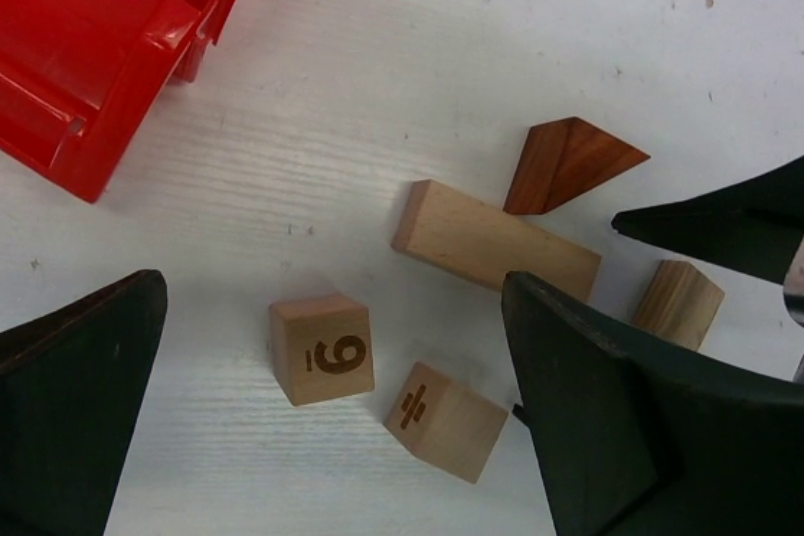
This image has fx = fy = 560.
Looking at the division sign at [445, 422], how wide is it? A rough figure will do. Don't use digits.
Answer: forty millimetres
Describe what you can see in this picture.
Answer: Several wooden blocks of different shapes lie on a whitish surface, with part of a red plastic bin in the top left corner and dark gripper fingers at the edges.
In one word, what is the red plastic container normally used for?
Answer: Storage
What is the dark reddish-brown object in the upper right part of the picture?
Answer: It is a triangular wooden block.
Can you tell me whether the reddish-brown wedge at [568, 163] or the small block at [676, 304] is closer to the camera?
Answer: the reddish-brown wedge
